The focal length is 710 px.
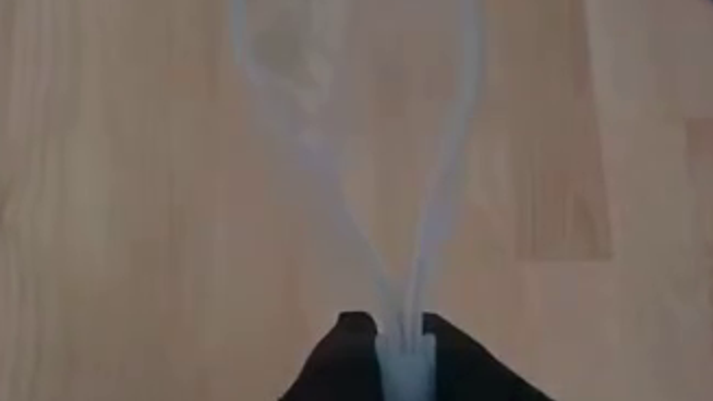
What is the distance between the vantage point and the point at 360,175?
0.997ft

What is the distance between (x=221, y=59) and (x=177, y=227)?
77mm

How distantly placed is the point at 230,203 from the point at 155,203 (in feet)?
0.100

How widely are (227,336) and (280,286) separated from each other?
29 millimetres

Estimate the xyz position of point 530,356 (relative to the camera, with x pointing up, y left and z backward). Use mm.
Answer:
(-65, -73, -295)

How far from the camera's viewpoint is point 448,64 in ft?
1.053

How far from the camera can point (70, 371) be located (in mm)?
270

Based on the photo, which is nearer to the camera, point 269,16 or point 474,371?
point 474,371

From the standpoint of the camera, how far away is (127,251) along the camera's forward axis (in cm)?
28.3

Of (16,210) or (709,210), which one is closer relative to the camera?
(16,210)

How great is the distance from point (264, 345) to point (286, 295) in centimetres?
2.2

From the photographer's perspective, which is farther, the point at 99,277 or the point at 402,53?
the point at 402,53

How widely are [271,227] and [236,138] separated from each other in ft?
0.136

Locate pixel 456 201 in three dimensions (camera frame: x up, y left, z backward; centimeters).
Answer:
(-0.1, -4.3, -30.7)

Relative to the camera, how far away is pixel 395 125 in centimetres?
31.1

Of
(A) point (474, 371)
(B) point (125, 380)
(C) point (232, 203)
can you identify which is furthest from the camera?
(C) point (232, 203)

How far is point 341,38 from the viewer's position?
1.039 feet

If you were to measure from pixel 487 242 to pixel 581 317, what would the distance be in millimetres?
51

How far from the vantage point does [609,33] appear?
33.6cm

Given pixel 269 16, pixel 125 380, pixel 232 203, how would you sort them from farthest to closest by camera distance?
1. pixel 269 16
2. pixel 232 203
3. pixel 125 380

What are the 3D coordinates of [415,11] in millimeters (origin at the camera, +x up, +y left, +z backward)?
(86, -26, -325)

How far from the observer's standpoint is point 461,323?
29.4 cm

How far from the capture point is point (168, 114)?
29.9 cm
